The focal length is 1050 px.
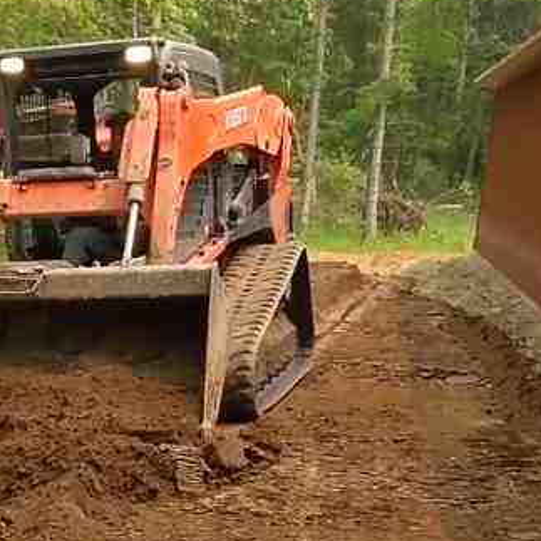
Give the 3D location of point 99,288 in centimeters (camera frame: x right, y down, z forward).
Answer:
(-86, 9, 524)

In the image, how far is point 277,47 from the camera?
102ft

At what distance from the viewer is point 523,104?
517 inches

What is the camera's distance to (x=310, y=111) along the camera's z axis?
914 inches

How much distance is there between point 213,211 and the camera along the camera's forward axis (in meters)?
7.33

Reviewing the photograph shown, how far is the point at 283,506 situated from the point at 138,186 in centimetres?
202

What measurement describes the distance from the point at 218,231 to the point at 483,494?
291 centimetres

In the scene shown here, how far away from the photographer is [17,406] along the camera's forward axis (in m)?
5.14

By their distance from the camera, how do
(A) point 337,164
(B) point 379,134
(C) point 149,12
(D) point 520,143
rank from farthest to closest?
(A) point 337,164, (B) point 379,134, (C) point 149,12, (D) point 520,143

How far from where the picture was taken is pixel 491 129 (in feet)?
52.0

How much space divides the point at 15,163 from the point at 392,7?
1631 centimetres

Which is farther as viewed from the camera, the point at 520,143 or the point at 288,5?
the point at 288,5

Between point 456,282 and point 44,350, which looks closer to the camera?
point 44,350

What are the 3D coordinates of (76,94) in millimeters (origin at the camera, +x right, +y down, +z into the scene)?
(-1234, -1117, 6641)

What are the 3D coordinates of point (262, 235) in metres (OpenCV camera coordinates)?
(-0.07, -0.28, 8.46)

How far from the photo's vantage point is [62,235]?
22.0 feet

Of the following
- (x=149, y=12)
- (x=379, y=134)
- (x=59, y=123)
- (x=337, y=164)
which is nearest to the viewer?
(x=59, y=123)

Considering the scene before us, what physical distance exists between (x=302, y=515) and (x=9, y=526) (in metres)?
1.35

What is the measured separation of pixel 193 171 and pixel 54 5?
754 cm

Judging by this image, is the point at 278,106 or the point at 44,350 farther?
the point at 278,106

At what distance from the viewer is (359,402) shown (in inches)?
274

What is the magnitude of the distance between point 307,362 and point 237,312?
153 cm

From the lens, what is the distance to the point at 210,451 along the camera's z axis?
5.20 meters
